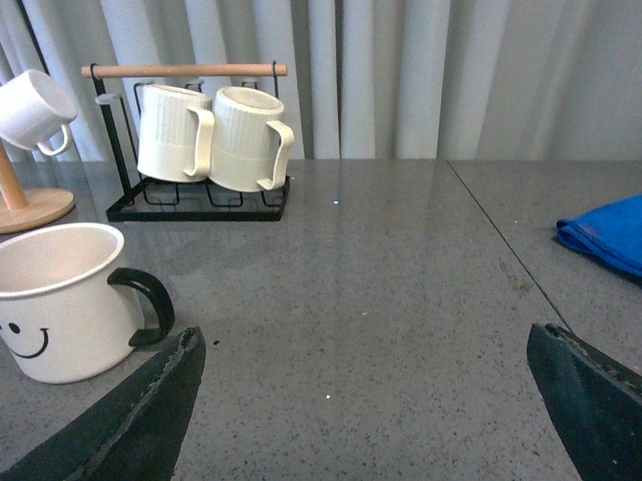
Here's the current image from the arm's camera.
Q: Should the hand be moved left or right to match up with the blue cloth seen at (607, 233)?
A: Right, as far as I can tell.
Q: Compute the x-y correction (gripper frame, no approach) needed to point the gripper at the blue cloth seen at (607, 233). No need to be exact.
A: Shift 11 inches right and 5 inches down.
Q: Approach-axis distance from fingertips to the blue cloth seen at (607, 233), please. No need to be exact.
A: Approx. 11 inches.
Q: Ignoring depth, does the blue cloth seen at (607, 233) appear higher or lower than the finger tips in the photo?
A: The blue cloth seen at (607, 233) is higher in the photo.
